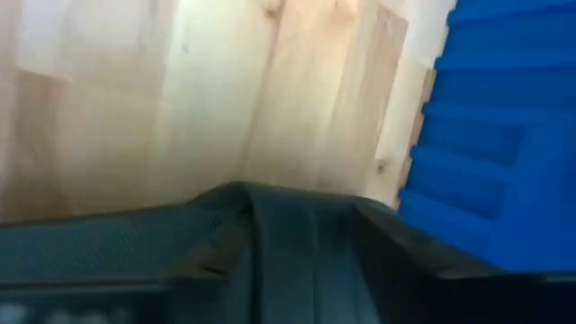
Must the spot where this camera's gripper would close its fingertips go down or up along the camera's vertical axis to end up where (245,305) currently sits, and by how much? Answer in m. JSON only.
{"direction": "down", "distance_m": 0.018}

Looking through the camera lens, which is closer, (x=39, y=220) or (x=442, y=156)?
(x=39, y=220)

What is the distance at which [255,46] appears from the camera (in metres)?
0.128

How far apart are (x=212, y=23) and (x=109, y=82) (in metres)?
0.045

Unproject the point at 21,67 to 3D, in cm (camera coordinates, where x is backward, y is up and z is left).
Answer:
(-9.0, 2.8, 8.2)

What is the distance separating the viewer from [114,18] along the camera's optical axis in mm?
99

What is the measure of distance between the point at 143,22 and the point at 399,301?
0.395 ft

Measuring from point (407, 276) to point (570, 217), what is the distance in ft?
0.393

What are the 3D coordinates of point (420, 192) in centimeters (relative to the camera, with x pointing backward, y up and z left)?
(-20.1, -2.2, -9.3)

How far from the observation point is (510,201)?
6.09 inches

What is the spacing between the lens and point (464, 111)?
0.180 meters

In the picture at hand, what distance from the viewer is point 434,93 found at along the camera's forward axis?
0.201 m

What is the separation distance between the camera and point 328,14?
0.474ft

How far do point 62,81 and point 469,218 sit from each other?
0.676 feet

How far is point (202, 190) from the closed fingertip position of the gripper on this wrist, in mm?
51

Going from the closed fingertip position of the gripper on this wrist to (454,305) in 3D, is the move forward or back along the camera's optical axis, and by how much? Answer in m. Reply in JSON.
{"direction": "back", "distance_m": 0.055}

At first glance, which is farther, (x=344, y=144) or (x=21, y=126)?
(x=344, y=144)

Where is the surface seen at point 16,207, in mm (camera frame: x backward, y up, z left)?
(-96, -16, 89)

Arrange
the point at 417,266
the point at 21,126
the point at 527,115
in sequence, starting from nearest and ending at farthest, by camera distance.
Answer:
the point at 417,266
the point at 21,126
the point at 527,115

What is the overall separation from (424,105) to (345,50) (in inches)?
3.23

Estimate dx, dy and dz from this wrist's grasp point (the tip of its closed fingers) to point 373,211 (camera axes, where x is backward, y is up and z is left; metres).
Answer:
(0.015, 0.002, -0.018)

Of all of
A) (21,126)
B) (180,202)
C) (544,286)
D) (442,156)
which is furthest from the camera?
(442,156)

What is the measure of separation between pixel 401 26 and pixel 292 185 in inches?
4.57

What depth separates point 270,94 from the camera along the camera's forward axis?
13.7 centimetres

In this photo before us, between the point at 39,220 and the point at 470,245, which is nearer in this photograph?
the point at 39,220

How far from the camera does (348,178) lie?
177 millimetres

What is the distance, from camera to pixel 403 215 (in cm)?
20.9
